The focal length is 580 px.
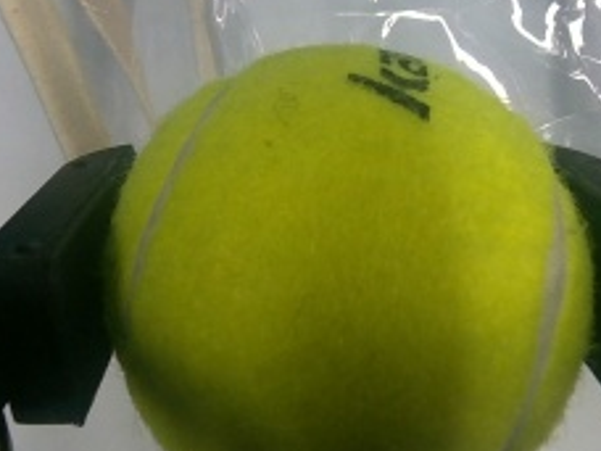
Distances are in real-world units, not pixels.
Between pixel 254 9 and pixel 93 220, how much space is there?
25.9 cm

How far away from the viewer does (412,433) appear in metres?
0.065

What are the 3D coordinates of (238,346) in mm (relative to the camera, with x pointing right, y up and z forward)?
(-7, -13, 64)

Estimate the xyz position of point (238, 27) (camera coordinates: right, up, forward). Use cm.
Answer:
(-3.4, 11.0, 31.1)

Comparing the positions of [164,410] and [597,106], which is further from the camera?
[597,106]

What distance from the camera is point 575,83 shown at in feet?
1.006

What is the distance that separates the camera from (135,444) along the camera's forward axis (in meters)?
0.319

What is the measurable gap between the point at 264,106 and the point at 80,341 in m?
0.040

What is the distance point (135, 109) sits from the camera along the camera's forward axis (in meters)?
0.308

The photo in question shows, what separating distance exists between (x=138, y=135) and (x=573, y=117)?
0.236 metres

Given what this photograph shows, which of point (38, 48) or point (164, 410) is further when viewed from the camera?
point (38, 48)

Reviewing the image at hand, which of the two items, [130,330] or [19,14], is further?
[19,14]

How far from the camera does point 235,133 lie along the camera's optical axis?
0.073m

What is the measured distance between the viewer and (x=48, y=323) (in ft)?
0.232

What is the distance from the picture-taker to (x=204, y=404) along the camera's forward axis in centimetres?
6.8

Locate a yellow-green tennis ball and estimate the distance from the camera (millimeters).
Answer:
(346, 280), 64 millimeters

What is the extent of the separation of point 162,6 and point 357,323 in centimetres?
29.0

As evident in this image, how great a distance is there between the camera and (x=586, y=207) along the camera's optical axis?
3.46 inches
